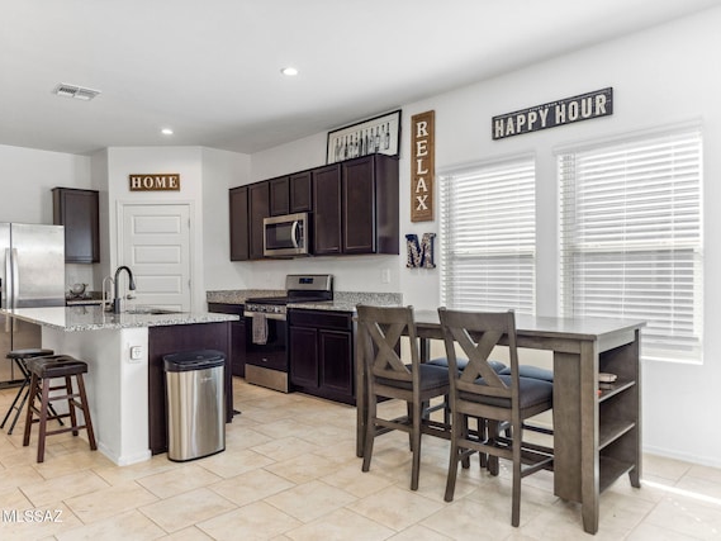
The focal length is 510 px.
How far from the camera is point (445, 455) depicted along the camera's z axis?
3212 mm

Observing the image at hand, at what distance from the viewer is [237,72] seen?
3887mm

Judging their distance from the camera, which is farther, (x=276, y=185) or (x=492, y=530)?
(x=276, y=185)

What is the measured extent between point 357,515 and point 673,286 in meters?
2.36

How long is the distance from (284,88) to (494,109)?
1730 mm

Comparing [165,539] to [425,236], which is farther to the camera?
[425,236]

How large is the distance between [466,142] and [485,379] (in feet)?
7.78

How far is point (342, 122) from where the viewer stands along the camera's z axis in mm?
5194

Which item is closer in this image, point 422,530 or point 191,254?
point 422,530

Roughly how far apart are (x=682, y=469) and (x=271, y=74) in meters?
3.84

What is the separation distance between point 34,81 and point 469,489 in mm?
4328

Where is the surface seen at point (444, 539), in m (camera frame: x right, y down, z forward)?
(0.37, 1.17, 2.22)

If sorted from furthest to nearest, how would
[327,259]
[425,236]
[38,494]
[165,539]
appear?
[327,259]
[425,236]
[38,494]
[165,539]

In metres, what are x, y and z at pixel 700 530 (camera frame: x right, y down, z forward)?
(1.53, 1.17, 2.29)

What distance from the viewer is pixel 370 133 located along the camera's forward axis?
4.98m

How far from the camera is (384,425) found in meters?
2.95

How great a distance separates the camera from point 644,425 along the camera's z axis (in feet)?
10.7

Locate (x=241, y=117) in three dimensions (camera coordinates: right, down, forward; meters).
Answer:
(-1.18, -1.51, 4.99)

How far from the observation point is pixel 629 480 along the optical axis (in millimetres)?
2828

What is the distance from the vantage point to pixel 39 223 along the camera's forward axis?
20.1 ft

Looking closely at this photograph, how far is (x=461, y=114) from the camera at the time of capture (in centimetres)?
424

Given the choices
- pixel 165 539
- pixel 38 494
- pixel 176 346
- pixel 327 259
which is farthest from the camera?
pixel 327 259

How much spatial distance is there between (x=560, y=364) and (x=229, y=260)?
4805mm
